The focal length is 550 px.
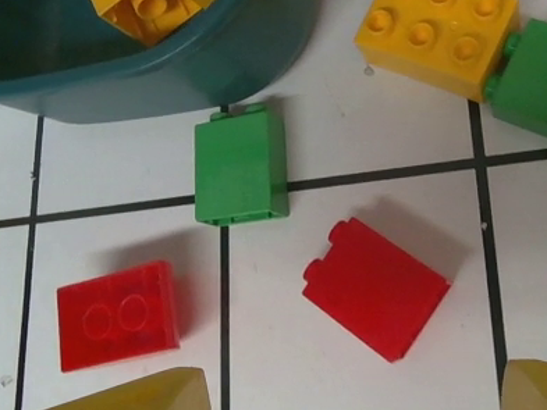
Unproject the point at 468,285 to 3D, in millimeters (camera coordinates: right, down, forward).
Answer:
(65, 27, 177)

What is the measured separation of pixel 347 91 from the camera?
20.9 centimetres

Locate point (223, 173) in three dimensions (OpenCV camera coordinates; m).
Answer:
(-0.018, -0.012, 0.207)

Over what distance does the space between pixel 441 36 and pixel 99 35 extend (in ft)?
0.536

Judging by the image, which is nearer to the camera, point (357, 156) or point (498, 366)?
point (498, 366)

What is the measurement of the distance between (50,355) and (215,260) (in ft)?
0.284

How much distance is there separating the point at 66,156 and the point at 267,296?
4.80 inches

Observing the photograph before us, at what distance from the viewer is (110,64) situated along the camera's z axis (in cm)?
17.1

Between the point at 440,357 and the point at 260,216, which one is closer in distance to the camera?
the point at 440,357

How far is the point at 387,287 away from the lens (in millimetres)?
174

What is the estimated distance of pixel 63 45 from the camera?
0.891ft

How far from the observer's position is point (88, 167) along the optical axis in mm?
257

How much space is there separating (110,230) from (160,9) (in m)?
0.096

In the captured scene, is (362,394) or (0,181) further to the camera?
(0,181)

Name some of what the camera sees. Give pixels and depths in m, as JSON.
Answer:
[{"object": "tilted red brick", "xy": [376, 285], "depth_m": 0.176}, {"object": "orange six-stud brick", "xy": [440, 29], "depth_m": 0.176}, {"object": "green brick", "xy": [241, 168], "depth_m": 0.204}, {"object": "flat red brick", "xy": [119, 314], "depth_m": 0.209}]

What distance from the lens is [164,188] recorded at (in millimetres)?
237

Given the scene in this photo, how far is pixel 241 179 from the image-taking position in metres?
0.204

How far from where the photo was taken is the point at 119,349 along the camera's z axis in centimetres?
20.6
